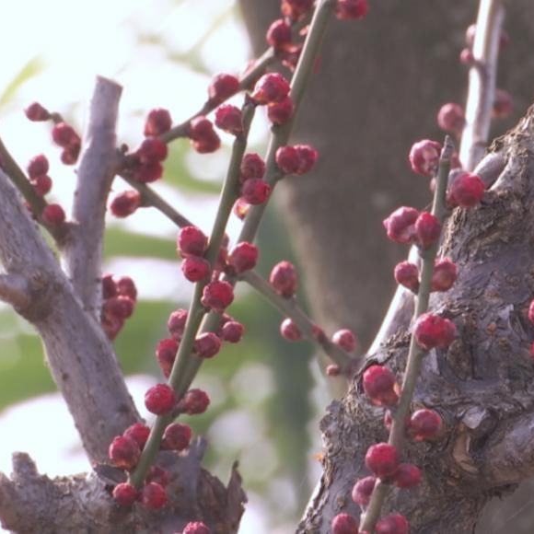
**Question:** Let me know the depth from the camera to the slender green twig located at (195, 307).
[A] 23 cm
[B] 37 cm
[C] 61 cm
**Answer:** B

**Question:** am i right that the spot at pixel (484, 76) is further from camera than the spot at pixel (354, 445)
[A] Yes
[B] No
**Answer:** A

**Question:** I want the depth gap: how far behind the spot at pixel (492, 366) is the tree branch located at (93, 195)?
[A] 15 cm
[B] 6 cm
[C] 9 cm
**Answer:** B

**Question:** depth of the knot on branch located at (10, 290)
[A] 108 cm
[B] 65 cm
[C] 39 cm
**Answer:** C

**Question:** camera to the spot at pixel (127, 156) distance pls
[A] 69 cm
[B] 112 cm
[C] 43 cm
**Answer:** C

